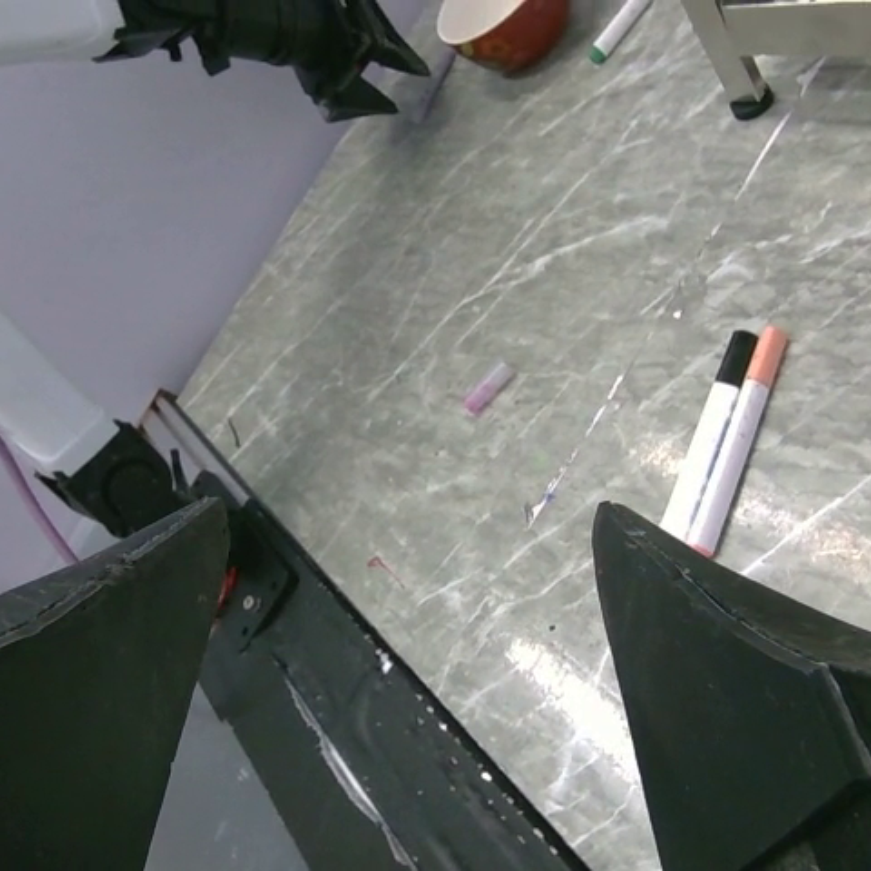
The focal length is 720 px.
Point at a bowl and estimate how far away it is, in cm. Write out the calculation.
Position in the image: (499, 35)
Edges: (440, 37), (559, 37)
Span in the image = 559 − 440 = 119 px
True span ≈ 9.8 cm
Distance from the camera = focal length × true span / span in the image = 720 × 9.8 / 119 = 59.3 cm
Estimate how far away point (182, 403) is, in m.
0.774
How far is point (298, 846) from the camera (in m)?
0.413
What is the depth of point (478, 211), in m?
0.562
